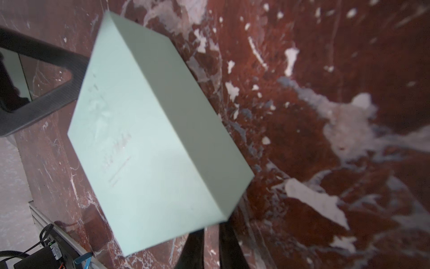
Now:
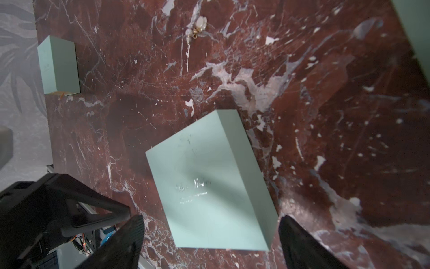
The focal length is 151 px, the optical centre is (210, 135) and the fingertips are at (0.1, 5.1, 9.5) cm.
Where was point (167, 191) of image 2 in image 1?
[95, 175]
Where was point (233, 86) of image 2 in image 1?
[158, 7]
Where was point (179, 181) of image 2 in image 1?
[103, 154]
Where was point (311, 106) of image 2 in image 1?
out of view
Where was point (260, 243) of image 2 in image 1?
[213, 210]
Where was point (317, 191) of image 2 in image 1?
[299, 110]
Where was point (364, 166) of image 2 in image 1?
[363, 30]
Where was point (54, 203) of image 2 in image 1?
out of view
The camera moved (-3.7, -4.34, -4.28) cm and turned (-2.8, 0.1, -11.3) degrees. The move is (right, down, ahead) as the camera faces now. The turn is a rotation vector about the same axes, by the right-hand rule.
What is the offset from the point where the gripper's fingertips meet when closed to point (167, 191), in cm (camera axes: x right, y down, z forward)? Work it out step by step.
In image 1: (95, 175)
Lens distortion: small
Without the rotation = (95, 175) rotated by (2.8, -0.1, 11.3) degrees = (91, 144)
Parallax in x = 91 - 167 = -76 px
Pixels from centre = 91 - 210 = -119 px
Depth = (focal length * move right - pixels from centre * move ahead) / parallax = (151 * (-3.7) - (-119) * (-4.28)) / (-76) = (-558.7 - 509.32) / (-76) = -1068.02 / (-76) = 14.1 cm
Right of the camera ~ -4.0 cm
Down from the camera ~ 4.9 cm
Offset = (right, down, depth) - fingertips = (-4.0, 4.9, 14.1) - (0.1, 5.1, 9.5) = (-4.1, -0.2, 4.6) cm
If I closed now, would that point be between the fingertips? no
